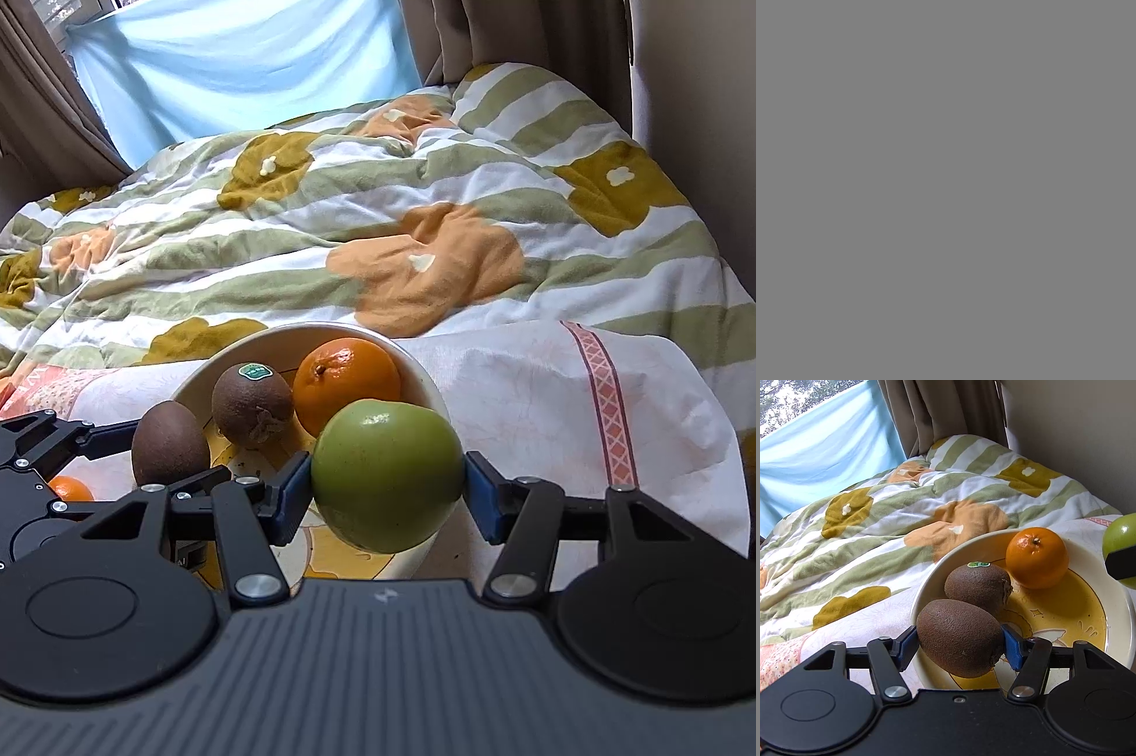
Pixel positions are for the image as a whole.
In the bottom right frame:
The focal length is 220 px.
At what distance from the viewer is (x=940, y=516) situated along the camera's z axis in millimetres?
628

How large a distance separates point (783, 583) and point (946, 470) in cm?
78.5

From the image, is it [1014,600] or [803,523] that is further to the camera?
[803,523]

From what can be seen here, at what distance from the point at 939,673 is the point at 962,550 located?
0.394 ft

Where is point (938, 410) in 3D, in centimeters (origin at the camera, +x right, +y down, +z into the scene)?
(-5.5, -74.9, 82.1)

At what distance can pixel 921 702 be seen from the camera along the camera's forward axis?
0.06 meters

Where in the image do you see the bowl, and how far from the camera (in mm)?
(1118,600), 144 mm

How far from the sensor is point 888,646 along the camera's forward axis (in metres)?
0.10

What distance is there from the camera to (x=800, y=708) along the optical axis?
0.04 metres

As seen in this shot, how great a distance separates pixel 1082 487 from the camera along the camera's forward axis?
0.51m

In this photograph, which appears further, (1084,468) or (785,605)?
(1084,468)

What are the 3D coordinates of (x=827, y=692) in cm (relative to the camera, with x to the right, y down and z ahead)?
(-4.0, 4.0, 5.3)

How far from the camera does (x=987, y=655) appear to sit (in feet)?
0.38

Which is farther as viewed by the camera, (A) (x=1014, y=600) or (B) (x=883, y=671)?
(A) (x=1014, y=600)

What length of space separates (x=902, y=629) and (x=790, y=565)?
28.22 inches

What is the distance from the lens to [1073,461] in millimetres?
740

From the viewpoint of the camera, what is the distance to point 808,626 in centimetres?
48.3

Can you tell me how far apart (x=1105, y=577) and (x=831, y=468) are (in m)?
1.38
